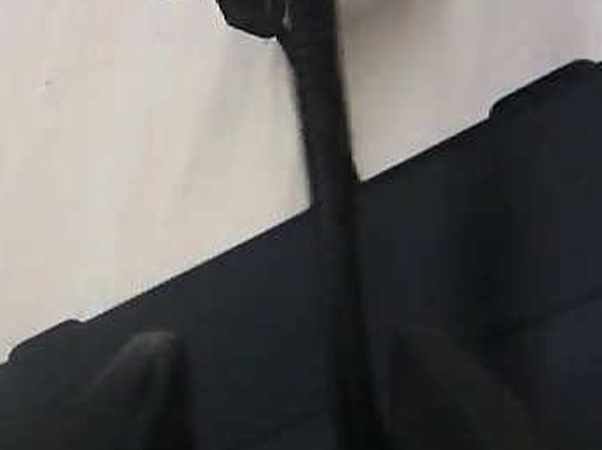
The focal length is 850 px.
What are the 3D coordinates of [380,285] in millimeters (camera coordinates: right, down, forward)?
(21, 16, 229)

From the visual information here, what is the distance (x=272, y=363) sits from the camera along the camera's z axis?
0.233 metres

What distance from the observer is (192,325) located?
0.251 metres

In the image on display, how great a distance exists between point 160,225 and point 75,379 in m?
0.091

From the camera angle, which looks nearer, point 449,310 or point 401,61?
point 449,310

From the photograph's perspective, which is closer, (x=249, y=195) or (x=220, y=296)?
(x=220, y=296)

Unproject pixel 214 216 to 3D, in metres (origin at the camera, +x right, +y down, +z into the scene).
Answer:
(-0.033, -0.003, 0.329)

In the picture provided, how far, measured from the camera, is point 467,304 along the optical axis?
21.6cm

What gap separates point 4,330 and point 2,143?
10.1cm

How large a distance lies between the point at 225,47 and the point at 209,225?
86 mm

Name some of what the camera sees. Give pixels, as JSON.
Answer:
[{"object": "black cord", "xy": [324, 169]}]

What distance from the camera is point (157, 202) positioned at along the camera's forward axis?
345 millimetres

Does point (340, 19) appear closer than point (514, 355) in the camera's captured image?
No

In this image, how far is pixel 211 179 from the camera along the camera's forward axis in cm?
33.7

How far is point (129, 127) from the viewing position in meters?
0.372

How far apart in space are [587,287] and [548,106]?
5.2 cm

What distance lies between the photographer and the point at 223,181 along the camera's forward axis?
33.4 cm

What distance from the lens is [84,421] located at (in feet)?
0.295
